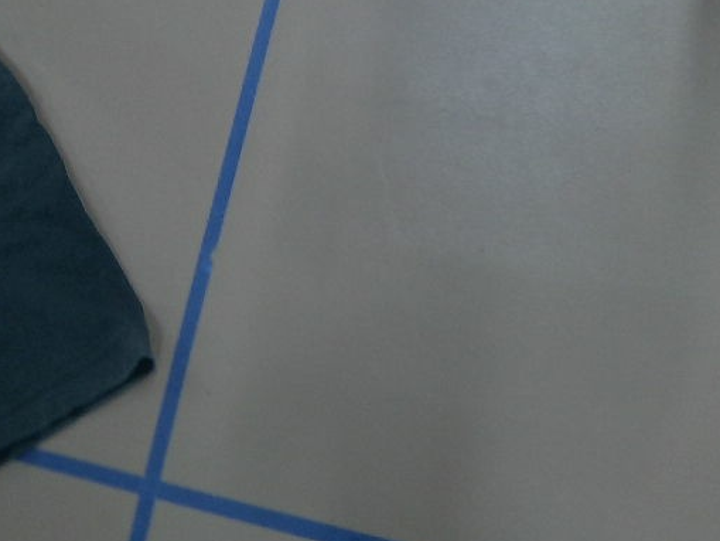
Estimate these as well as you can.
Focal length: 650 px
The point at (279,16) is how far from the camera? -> 15.9 inches
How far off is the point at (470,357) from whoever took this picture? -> 14.1 inches
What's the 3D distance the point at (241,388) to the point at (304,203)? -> 4.4 inches
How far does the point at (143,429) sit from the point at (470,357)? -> 7.4 inches
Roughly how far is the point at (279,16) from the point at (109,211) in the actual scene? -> 6.3 inches
